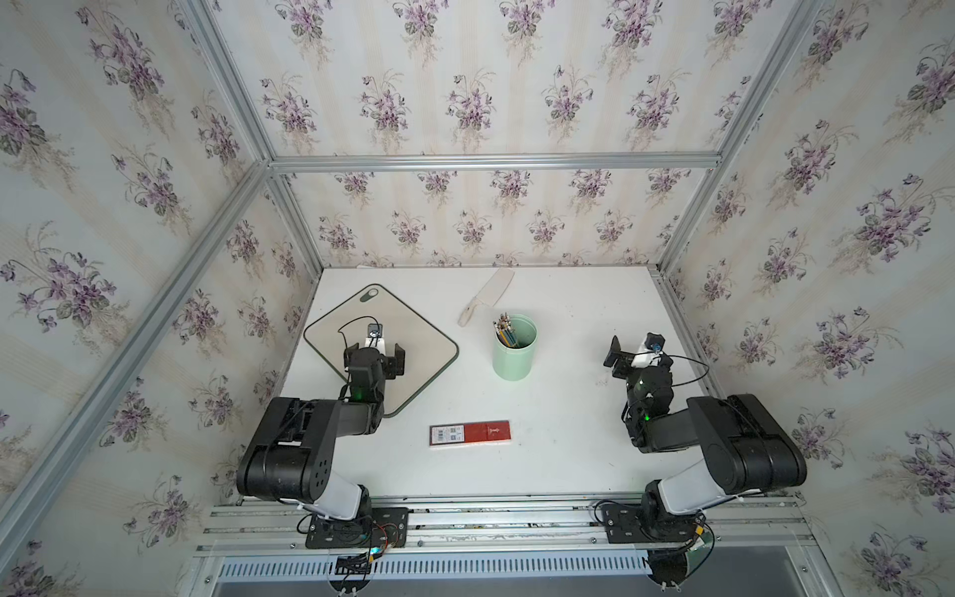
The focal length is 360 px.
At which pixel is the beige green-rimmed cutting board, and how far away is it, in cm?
(428, 352), 100.7 cm
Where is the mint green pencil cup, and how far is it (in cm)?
(511, 363), 88.8 cm
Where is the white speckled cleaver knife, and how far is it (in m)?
(490, 294), 1.162 m
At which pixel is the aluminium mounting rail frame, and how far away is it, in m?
(460, 547), 0.732 m
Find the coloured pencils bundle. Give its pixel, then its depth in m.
(508, 335), 0.862 m
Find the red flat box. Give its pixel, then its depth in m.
(441, 434), 0.860 m
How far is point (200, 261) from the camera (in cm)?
70.2
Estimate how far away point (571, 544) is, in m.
0.734
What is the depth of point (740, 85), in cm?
85.3
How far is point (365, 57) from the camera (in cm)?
80.7
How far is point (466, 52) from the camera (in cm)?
81.0
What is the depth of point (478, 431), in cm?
86.5
